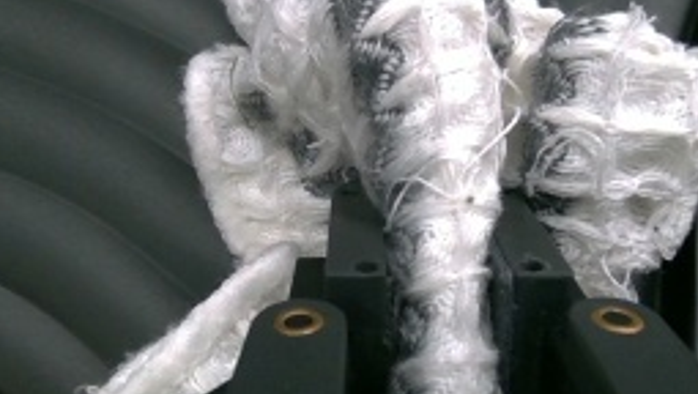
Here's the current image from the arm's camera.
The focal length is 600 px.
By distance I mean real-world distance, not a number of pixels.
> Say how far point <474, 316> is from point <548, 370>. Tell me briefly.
0.012 metres
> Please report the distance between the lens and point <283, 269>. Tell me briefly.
I'd estimate 0.105 metres.
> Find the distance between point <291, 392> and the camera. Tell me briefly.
Approximately 0.061 metres.
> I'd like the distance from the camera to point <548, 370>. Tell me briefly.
The camera is 0.078 metres from point <548, 370>.
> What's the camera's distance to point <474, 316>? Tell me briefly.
Approximately 0.081 metres.
